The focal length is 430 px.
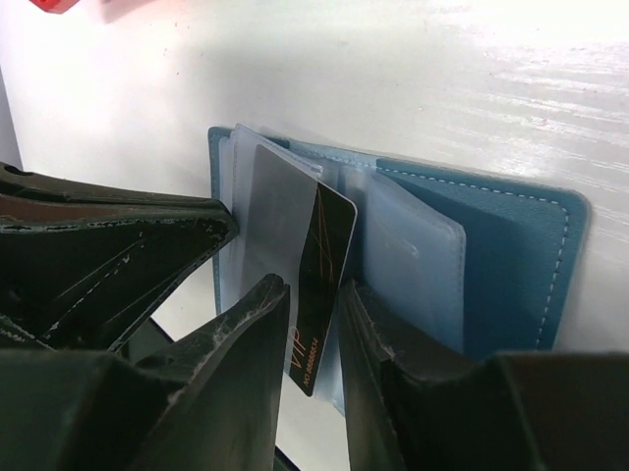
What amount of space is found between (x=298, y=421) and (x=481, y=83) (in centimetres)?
17.3

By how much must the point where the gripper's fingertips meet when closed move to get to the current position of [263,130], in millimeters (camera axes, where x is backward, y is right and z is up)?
(-23, -20, 61)

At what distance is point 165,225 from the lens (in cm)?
16.3

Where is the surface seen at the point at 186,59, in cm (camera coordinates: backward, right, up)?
(-20.2, -6.1, 8.4)

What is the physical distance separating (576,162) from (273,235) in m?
0.11

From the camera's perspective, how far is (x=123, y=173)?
0.981 feet

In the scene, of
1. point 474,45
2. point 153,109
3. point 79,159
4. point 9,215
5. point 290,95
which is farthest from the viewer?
point 79,159

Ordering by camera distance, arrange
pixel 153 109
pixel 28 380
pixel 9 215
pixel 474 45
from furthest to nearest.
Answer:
pixel 153 109 → pixel 9 215 → pixel 474 45 → pixel 28 380

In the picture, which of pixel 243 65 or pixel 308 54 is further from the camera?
pixel 243 65

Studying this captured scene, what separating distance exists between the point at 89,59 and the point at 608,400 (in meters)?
0.34

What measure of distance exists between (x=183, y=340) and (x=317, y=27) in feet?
0.35

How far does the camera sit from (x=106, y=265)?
157 millimetres

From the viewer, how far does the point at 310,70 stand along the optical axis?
5.74 inches

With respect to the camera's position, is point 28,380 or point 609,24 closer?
point 28,380

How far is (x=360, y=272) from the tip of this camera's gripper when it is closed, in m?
0.02

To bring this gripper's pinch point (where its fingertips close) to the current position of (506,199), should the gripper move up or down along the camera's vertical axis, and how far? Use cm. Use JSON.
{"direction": "up", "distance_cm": 2.7}

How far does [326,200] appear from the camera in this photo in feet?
0.45

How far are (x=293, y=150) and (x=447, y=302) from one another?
0.262 ft

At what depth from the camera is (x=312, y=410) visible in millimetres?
197

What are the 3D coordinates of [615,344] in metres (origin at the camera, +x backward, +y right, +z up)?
(-0.096, 0.070, -0.025)

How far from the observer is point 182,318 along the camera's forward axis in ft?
0.94

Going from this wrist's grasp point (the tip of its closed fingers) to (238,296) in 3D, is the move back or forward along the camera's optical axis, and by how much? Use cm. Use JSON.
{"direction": "forward", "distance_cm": 5.2}

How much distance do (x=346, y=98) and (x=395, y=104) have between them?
2.0cm

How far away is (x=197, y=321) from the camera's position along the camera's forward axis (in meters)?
0.27

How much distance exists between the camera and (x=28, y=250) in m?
0.14

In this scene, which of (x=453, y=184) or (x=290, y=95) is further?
(x=290, y=95)

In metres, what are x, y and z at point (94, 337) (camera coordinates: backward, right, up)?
(-0.162, -0.084, -0.039)
